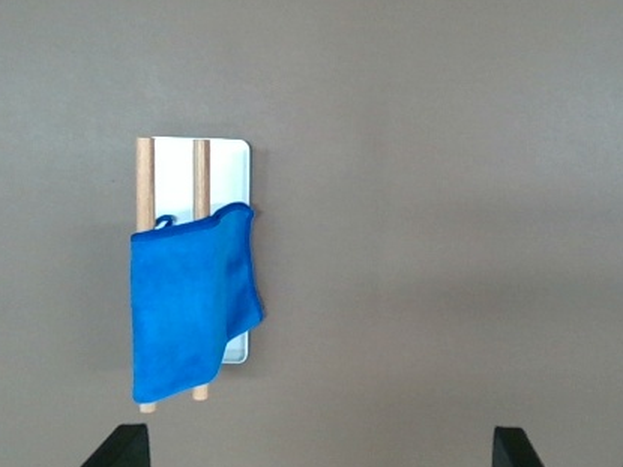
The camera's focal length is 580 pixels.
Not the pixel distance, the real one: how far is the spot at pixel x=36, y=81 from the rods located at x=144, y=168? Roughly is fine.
Estimated: 212 mm.

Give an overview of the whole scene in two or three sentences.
On the left side of a plain grey-brown surface, two wooden rods lie side by side over a white, tray-like object with rounded corners, and a blue cloth covers much of them. The rest of the surface is empty. The dark tips of your gripper show at the bottom edge of the view.

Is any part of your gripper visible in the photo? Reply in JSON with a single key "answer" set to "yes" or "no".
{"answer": "yes"}

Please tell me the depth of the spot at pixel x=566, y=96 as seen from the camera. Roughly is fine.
Roughly 608 mm from the viewpoint.

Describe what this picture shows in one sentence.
A blue cloth is draped over two wooden rods and a white tray on a plain grey-brown surface, with two dark gripper tips at the bottom edge.

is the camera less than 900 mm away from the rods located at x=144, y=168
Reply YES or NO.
YES

